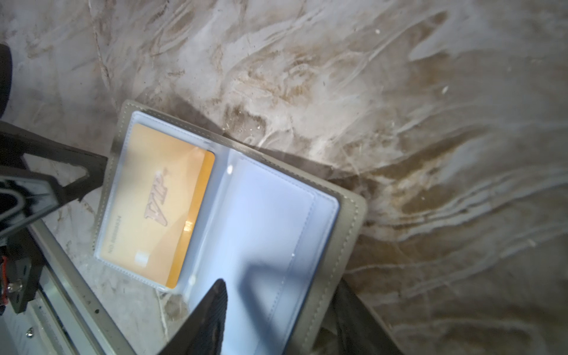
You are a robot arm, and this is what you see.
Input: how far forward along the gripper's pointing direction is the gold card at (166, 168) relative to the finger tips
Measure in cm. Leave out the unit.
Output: 4.8
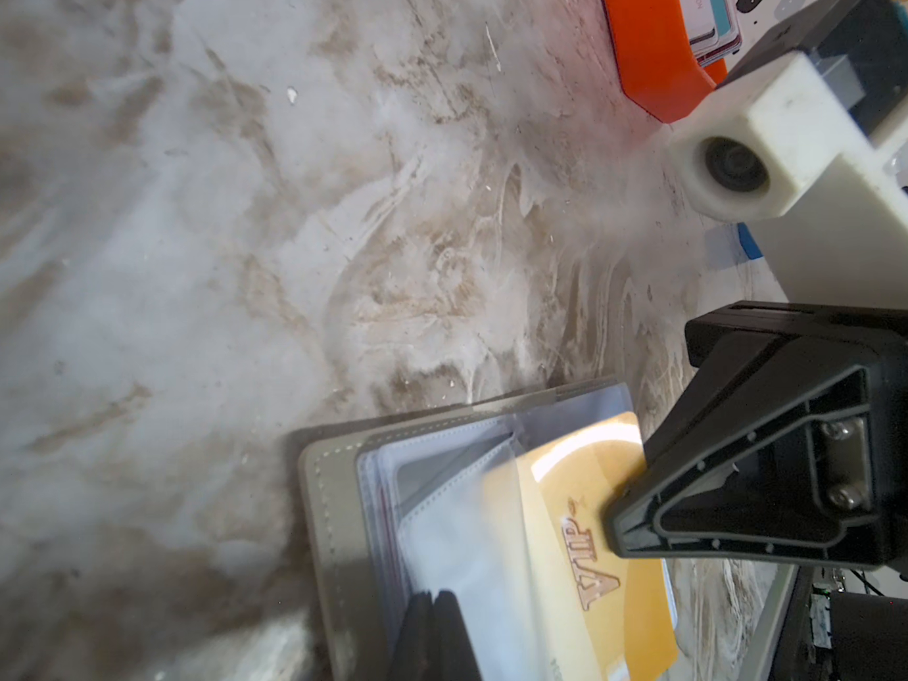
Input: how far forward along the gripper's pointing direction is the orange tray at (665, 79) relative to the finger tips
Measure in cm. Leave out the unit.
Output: 25.0
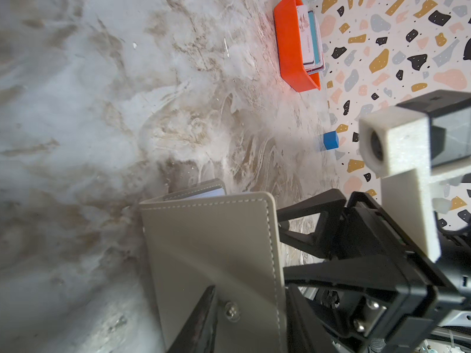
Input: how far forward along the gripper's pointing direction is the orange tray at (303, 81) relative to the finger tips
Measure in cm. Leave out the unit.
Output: 31.4
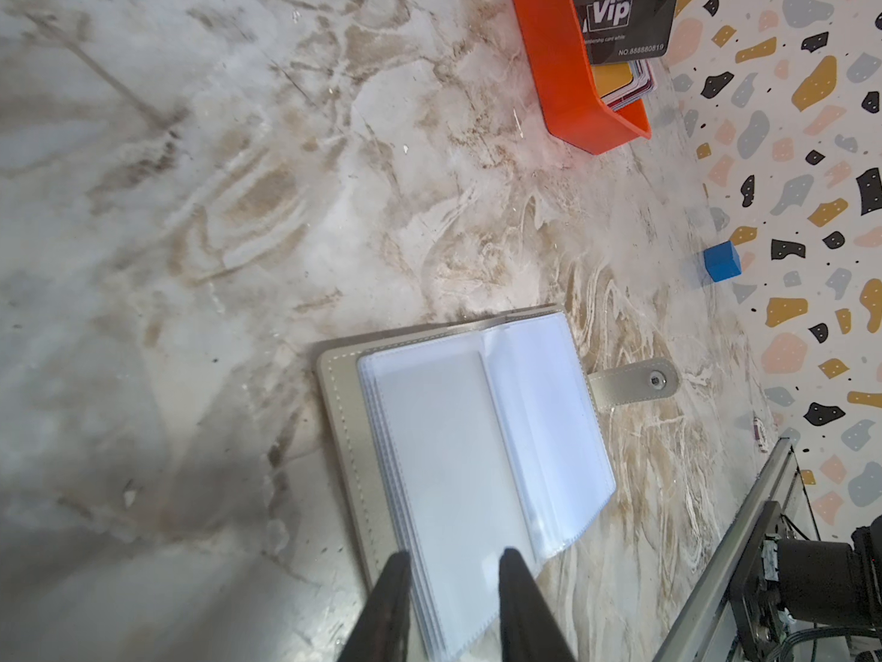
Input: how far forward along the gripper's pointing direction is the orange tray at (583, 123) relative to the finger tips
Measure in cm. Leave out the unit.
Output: 24.8
